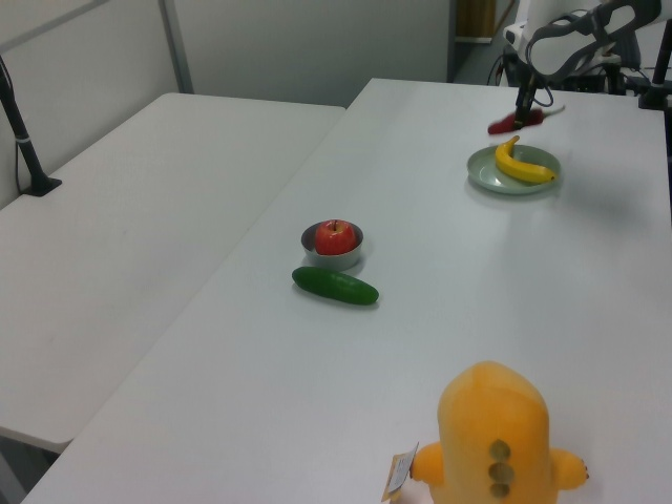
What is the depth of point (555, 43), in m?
1.132
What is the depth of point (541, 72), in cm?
118.5
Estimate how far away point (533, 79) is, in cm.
133.9
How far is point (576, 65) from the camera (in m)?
1.150
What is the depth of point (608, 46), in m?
1.192
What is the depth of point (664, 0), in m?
0.989
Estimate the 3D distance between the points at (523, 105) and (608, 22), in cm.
32.5
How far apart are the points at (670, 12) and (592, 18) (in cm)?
11.7
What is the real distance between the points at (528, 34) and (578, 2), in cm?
11.7
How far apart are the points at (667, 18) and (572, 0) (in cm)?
20.8
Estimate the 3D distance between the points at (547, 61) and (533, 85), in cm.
19.9
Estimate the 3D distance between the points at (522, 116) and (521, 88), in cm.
5.9
